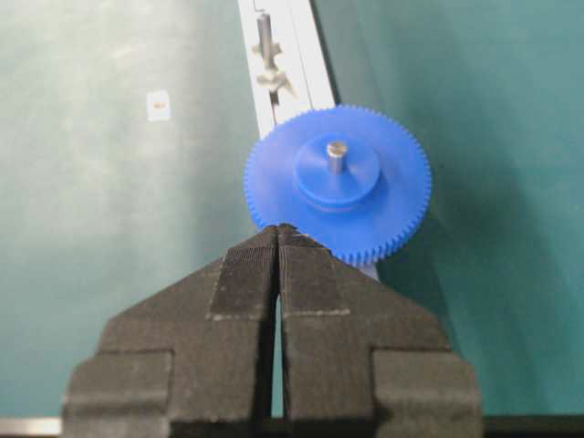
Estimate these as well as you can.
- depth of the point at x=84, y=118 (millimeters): 487
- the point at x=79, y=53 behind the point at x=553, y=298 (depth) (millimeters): 145
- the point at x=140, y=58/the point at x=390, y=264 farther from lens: point at x=140, y=58
